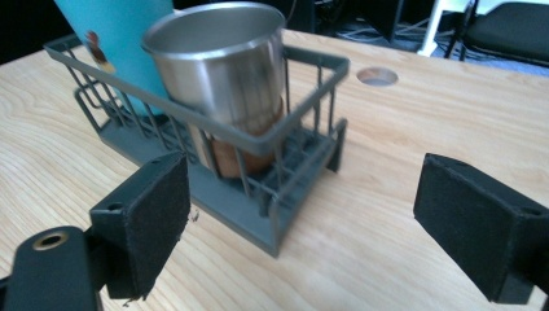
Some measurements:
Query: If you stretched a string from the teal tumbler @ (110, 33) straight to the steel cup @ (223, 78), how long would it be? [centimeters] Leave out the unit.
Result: 11.2
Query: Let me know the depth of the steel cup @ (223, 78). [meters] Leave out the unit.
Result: 0.133
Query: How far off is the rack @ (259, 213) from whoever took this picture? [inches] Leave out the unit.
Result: 7.7
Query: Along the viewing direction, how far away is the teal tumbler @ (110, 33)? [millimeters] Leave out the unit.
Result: 188
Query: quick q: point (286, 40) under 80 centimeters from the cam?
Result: yep
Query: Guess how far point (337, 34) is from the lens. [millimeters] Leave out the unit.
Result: 1935
